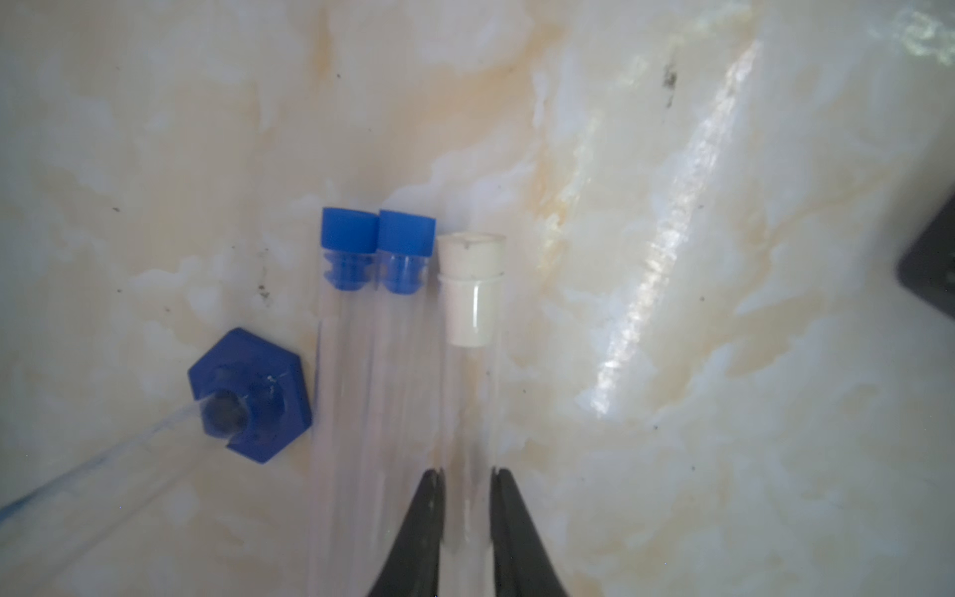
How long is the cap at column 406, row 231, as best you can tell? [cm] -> 1.5
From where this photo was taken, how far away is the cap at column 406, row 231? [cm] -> 8.7
